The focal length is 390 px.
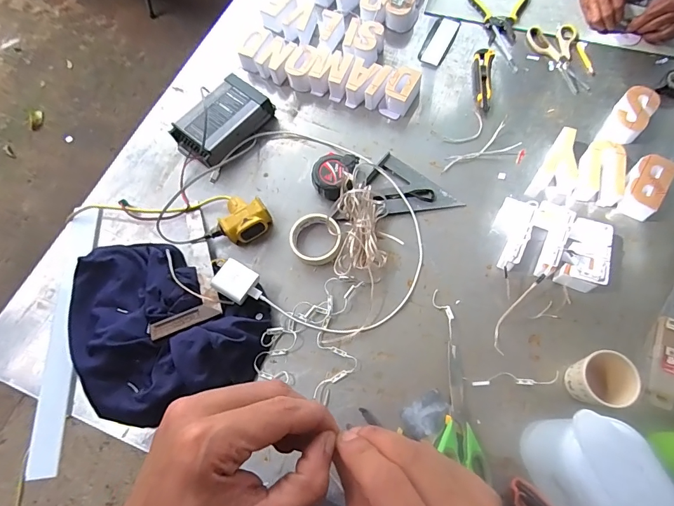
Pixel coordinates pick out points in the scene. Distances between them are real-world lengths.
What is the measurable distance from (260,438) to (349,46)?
2.766 ft

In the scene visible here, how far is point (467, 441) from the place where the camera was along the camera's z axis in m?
0.55

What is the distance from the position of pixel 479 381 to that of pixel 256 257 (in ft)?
1.43

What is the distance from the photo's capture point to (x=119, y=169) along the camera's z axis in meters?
0.83

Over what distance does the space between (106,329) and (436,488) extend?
0.62 metres

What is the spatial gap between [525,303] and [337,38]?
0.68 meters

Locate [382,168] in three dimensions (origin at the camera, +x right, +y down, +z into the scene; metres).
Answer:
(0.090, -0.163, 0.750)

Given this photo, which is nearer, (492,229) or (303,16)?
(492,229)

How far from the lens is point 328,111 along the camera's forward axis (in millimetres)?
860

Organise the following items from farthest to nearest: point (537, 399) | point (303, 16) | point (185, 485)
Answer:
point (303, 16), point (537, 399), point (185, 485)

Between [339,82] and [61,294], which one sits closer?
[61,294]

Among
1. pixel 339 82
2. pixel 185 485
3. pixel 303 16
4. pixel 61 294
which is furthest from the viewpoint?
pixel 303 16

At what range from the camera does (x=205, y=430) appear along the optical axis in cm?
19.2

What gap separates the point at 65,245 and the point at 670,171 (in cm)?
110.4

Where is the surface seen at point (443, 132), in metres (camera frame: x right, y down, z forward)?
(0.218, -0.244, 0.779)

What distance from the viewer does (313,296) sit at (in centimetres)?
67.9

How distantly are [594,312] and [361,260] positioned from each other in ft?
1.30

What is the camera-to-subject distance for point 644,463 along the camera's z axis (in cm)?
37.2

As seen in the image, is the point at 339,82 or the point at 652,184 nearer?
the point at 652,184

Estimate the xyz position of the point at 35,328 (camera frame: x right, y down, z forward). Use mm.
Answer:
(-518, 131, 735)

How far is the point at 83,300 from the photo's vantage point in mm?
707

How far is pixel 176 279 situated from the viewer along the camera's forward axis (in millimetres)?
679

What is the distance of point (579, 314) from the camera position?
0.61 meters
